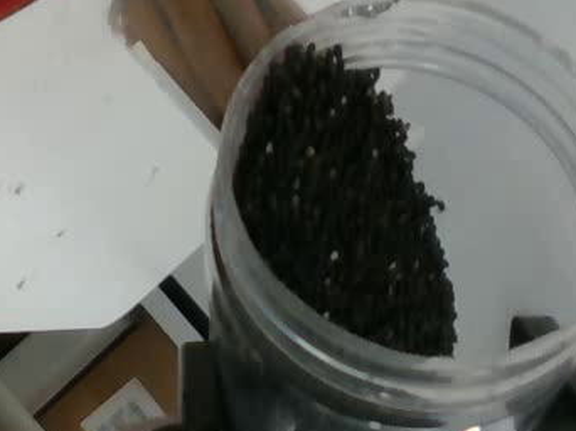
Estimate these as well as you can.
- estimated 3D distance, the spot at pixel x=118, y=226 to the spot at pixel x=167, y=189: 4.1 centimeters.
- measured depth of the spot at pixel x=76, y=371: 140.1 centimeters.
- the spot at pixel x=14, y=117 z distance from camera: 41.2 centimeters.
- nearest to cam (the spot at pixel x=58, y=122|the spot at pixel x=209, y=41): The spot at pixel x=209, y=41.
- the spot at pixel x=159, y=367 or the spot at pixel x=118, y=226 in front: The spot at pixel x=118, y=226.
- estimated 3D distance, the spot at pixel x=58, y=122 to the spot at pixel x=159, y=367: 98.9 centimeters.
